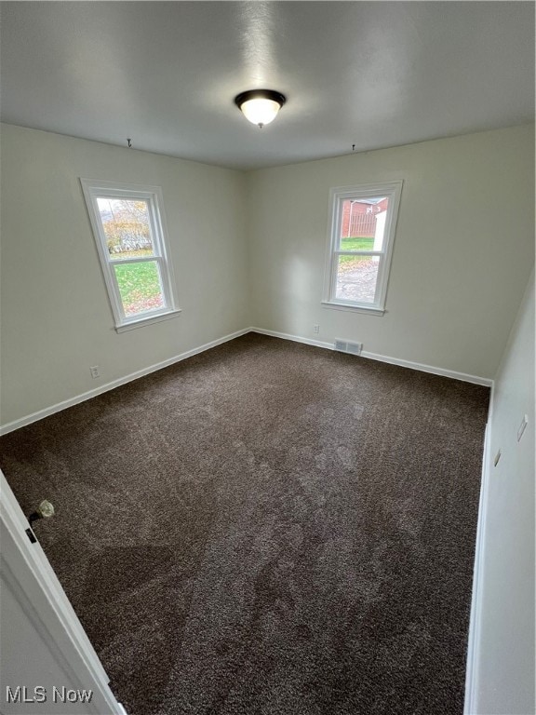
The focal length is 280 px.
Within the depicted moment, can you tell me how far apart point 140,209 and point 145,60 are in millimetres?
1956

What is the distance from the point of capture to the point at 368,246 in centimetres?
343

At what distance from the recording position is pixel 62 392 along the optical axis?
9.39 ft

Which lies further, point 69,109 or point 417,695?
point 69,109

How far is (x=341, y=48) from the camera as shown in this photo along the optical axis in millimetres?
1311

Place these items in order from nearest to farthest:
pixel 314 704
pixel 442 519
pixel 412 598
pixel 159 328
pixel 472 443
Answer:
pixel 314 704 → pixel 412 598 → pixel 442 519 → pixel 472 443 → pixel 159 328

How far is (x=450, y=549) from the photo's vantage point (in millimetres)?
1574

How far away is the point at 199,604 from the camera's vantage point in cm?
136

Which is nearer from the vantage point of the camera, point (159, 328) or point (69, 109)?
point (69, 109)

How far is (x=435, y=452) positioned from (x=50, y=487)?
286 cm

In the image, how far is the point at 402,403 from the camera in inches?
113

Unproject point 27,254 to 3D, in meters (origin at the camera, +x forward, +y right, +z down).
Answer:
(2.38, -2.02, -0.86)

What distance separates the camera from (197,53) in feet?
4.37

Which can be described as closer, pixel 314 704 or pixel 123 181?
pixel 314 704

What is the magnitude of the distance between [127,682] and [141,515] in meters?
0.77

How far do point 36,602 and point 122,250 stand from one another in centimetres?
315

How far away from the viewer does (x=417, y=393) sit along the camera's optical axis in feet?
9.89

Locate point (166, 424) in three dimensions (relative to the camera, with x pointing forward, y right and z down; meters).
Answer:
(2.62, -0.94, 0.62)

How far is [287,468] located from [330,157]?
3412 mm

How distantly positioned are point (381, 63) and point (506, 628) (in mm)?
2418

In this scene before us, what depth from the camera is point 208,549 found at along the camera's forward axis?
5.23 feet

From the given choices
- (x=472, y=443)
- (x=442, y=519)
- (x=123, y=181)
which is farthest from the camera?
(x=123, y=181)

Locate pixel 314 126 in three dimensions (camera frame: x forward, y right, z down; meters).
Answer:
(2.28, 0.37, -1.86)
